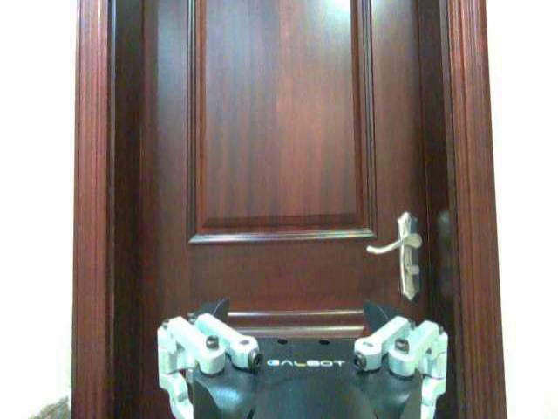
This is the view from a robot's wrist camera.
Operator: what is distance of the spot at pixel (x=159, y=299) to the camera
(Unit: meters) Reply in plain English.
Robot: The estimated depth of the spot at pixel (x=159, y=299) from the camera is 0.640 m.
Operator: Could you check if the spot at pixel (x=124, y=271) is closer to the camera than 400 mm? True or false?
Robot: False
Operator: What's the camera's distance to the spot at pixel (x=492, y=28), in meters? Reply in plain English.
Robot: From the lens, the spot at pixel (x=492, y=28) is about 0.542 m away.
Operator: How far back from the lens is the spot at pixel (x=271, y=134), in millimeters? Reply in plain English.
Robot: From where the picture was taken, the spot at pixel (x=271, y=134) is about 654 mm away.
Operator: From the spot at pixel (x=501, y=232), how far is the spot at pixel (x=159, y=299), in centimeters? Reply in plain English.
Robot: Measured in 3D, the distance from the spot at pixel (x=501, y=232) to the spot at pixel (x=159, y=299) is 70.2 cm.
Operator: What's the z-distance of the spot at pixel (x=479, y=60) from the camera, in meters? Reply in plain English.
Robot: The range from the camera to the spot at pixel (x=479, y=60) is 0.529 m.
